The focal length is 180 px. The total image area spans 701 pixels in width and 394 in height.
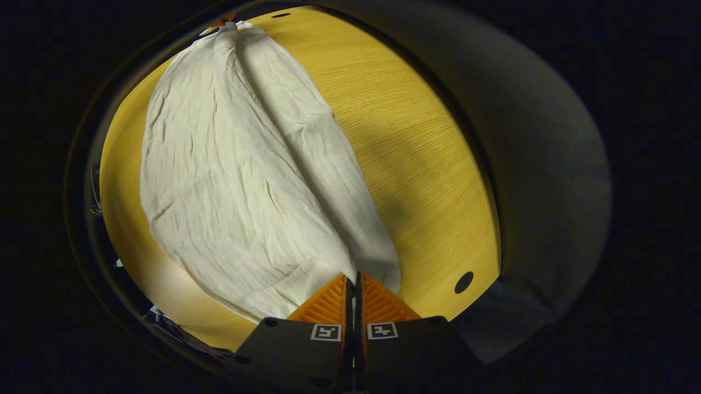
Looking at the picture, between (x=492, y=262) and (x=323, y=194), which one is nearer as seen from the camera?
(x=323, y=194)

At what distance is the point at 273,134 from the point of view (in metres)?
0.143

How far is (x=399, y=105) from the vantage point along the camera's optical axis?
186 millimetres

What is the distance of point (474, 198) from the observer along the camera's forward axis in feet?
0.754

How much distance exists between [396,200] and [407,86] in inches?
7.09

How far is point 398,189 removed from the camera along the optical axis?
0.632 feet

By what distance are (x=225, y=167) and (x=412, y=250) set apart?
0.770ft

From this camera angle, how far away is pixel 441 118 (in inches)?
8.01

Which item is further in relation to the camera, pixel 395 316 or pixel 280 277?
pixel 280 277

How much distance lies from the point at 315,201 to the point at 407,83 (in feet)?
0.720

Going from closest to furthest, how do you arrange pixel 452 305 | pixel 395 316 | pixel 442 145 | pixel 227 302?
pixel 395 316 → pixel 227 302 → pixel 442 145 → pixel 452 305

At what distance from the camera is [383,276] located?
0.608 feet

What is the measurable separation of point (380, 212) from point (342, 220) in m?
0.045

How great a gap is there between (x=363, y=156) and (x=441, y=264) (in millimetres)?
201

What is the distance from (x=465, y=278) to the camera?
24.5cm

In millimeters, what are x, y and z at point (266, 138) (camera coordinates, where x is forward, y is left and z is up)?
(141, 77, 66)

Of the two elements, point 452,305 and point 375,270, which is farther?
point 452,305

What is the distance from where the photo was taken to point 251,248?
0.153 metres

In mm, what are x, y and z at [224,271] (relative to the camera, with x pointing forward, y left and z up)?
(145, 139, -87)

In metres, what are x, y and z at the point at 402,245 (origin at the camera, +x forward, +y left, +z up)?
(0.200, -0.062, -0.059)

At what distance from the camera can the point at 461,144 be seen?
0.708ft

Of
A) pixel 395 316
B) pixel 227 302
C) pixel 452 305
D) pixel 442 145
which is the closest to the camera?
pixel 395 316

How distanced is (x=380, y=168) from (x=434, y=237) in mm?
124
